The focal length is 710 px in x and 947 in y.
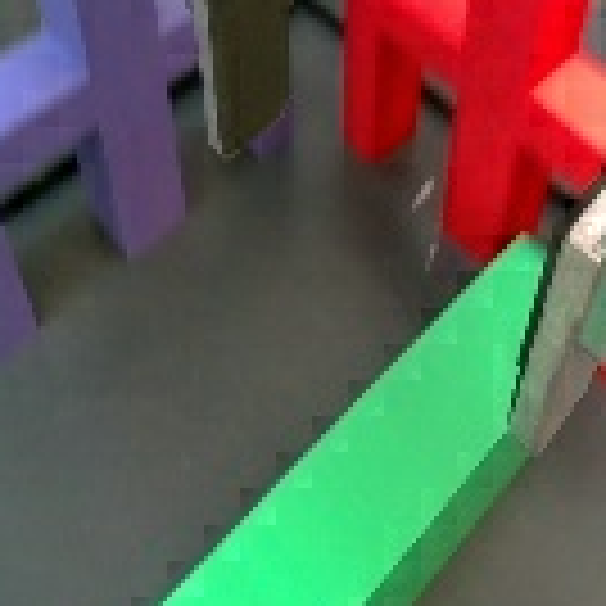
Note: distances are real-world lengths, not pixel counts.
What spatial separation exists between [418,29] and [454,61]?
0.74 inches

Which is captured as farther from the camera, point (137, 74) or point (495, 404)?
point (137, 74)

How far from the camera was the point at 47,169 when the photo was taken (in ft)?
1.072

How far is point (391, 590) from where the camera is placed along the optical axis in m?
0.197

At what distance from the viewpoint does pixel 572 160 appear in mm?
240

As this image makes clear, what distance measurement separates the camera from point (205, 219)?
316 mm

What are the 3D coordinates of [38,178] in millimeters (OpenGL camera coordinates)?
(-117, 41, -324)

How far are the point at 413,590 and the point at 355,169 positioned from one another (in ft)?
0.532

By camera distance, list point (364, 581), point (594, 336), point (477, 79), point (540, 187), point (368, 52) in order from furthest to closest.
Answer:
point (368, 52) → point (540, 187) → point (477, 79) → point (364, 581) → point (594, 336)

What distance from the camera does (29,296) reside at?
295 millimetres

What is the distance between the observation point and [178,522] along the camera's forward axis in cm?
23.8

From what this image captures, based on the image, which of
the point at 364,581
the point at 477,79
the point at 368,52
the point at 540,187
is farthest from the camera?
the point at 368,52

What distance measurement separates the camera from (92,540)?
0.774 feet

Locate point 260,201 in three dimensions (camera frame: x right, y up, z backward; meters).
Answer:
(-0.019, 0.033, -0.321)

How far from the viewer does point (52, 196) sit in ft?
1.069

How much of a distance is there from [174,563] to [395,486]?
0.079m

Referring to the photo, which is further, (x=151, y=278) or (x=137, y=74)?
(x=151, y=278)

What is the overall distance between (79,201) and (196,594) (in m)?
0.180

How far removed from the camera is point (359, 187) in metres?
0.325

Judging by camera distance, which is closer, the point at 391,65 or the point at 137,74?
the point at 137,74

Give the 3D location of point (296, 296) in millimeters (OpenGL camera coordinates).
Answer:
(-2, 2, -291)

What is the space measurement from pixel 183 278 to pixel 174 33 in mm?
72

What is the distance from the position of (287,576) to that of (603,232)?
0.366 ft
